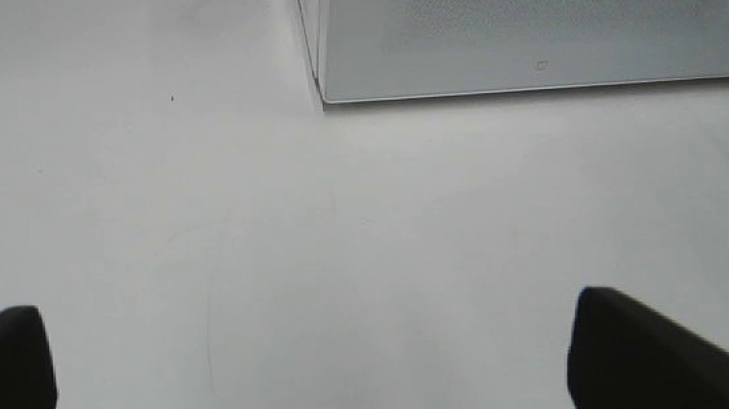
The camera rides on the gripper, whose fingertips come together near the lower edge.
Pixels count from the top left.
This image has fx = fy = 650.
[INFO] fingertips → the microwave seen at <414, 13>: 40cm.
